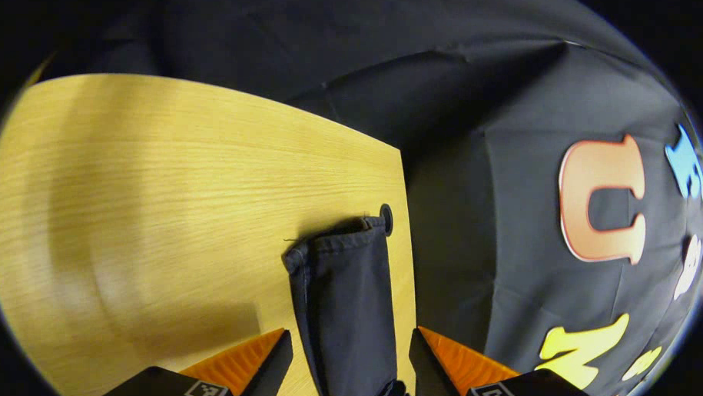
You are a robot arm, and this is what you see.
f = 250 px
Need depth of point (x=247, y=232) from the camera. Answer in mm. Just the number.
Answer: 157
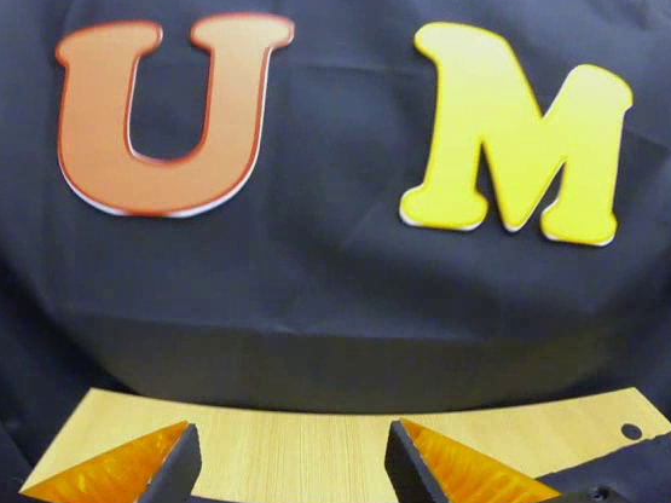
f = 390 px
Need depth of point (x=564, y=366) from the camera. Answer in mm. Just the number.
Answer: 556
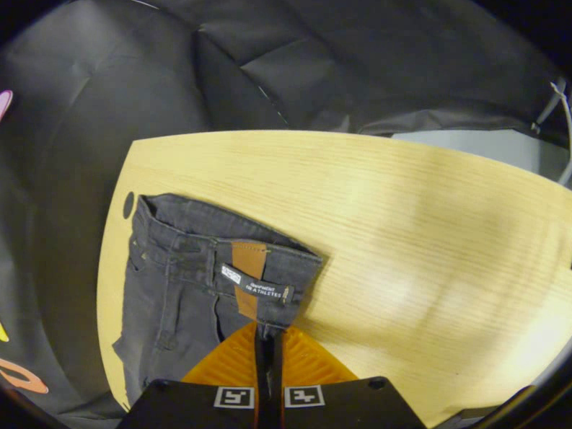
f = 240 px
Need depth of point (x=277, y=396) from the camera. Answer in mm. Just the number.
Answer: 60
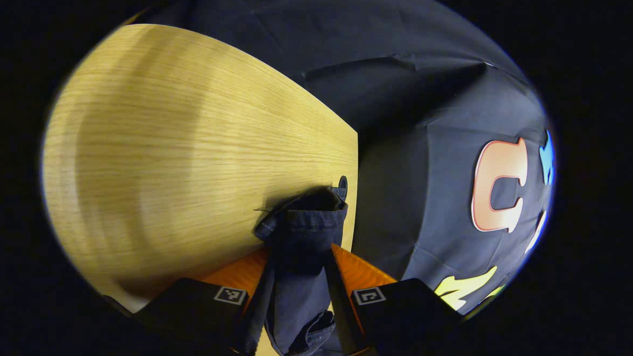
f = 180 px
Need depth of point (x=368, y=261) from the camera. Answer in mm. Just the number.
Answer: 418
